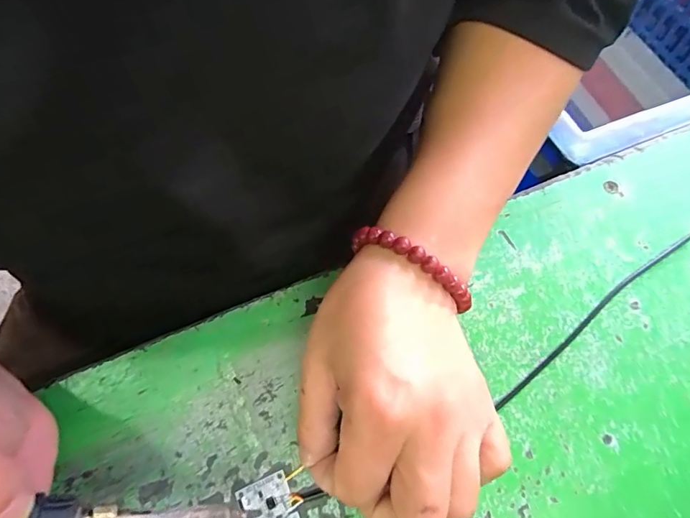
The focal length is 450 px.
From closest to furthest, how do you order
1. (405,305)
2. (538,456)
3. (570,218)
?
(405,305), (538,456), (570,218)

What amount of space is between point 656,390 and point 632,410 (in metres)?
0.018

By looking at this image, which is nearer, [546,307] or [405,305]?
[405,305]

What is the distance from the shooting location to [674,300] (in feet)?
0.814

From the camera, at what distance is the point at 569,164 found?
1.034ft

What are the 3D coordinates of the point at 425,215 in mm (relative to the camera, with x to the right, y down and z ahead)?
(38, -20, 212)

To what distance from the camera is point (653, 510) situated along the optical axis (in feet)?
0.668

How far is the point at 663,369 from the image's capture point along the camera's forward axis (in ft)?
0.766

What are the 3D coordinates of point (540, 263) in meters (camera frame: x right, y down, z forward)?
(0.115, 0.003, 0.260)

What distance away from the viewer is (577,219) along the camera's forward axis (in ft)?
0.895

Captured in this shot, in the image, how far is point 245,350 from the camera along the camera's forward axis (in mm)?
241

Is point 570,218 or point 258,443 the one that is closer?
point 258,443

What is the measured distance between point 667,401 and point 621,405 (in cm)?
2.5

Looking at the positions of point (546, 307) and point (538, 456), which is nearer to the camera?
point (538, 456)

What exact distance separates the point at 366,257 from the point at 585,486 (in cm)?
15.3

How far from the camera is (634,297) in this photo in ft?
0.813

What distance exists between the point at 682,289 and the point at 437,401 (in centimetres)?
17.9

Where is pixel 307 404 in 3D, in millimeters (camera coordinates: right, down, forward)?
(-17, 67, 204)

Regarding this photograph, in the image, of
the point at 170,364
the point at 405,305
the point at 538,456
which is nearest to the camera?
the point at 405,305

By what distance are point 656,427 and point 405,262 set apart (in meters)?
0.156

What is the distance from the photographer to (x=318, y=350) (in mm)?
202

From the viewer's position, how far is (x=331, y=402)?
20.2 centimetres

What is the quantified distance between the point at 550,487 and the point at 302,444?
0.398ft
